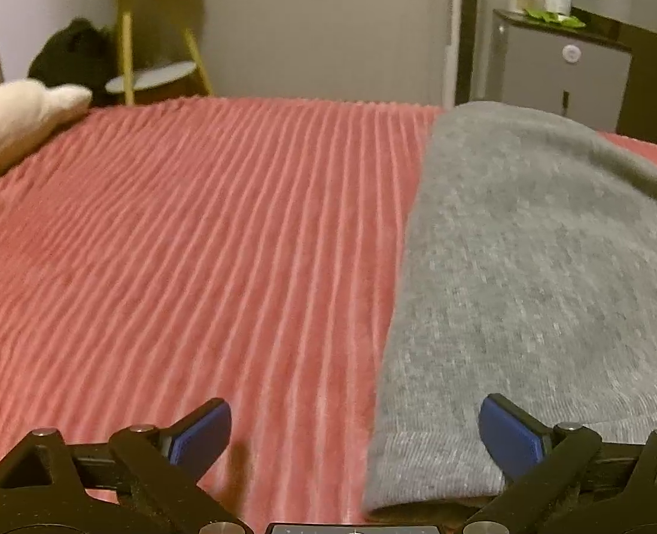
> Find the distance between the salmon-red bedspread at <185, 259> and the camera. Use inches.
11.1 inches
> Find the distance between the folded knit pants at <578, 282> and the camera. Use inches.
7.1 inches
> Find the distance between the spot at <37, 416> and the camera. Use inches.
7.6 inches
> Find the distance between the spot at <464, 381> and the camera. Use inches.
6.1 inches
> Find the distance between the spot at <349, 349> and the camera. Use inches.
8.5 inches
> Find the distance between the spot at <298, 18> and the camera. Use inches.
66.0 inches
